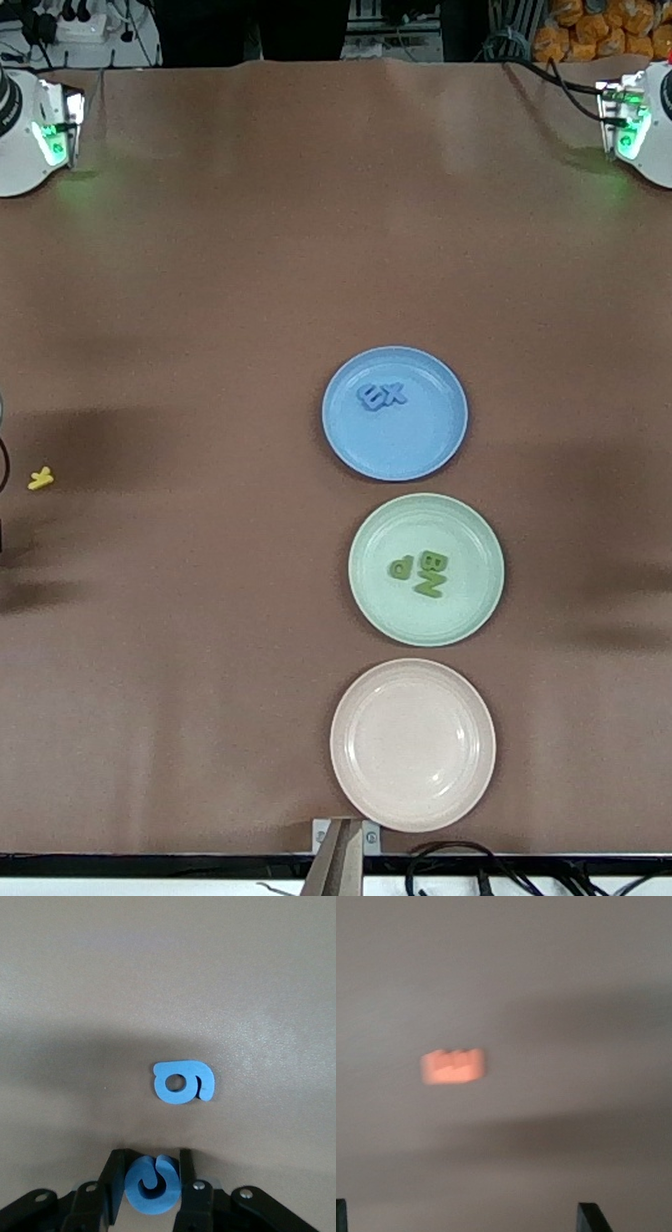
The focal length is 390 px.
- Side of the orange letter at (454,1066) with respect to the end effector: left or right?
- left
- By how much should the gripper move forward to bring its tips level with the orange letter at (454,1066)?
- 9.6 cm
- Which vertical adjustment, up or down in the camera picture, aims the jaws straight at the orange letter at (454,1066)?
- up
